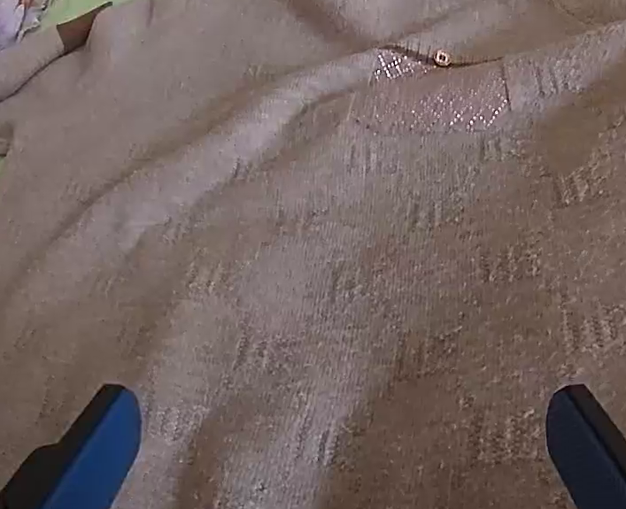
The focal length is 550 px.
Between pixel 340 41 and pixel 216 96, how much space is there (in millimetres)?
92

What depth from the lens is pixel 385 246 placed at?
9.24 inches

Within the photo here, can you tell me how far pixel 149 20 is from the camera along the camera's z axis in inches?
17.77

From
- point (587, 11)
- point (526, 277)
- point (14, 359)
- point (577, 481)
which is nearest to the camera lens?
point (577, 481)

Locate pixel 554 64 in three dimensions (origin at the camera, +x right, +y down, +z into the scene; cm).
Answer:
(12.1, -9.6, 24.5)

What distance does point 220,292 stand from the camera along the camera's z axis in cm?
24.0

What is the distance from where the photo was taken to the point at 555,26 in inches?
11.89

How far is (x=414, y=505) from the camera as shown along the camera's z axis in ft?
0.506

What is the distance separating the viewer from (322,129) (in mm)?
281

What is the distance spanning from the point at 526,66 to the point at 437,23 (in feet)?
0.364

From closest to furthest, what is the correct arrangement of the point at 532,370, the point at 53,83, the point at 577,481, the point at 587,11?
the point at 577,481, the point at 532,370, the point at 587,11, the point at 53,83

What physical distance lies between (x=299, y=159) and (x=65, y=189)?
0.539ft

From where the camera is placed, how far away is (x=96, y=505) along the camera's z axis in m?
0.087

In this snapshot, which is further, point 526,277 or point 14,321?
point 14,321

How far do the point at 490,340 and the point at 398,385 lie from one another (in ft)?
0.120

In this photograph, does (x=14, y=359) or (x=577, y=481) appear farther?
(x=14, y=359)

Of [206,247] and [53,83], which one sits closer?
[206,247]

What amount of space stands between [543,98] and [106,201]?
0.788 ft

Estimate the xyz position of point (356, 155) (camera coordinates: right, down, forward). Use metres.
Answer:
(0.021, -0.049, 0.269)

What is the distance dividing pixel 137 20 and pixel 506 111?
0.359 metres

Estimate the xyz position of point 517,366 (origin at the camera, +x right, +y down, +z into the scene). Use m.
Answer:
(0.068, 0.038, 0.171)

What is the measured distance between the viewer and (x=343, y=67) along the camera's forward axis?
0.991 feet

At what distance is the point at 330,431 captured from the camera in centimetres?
18.7
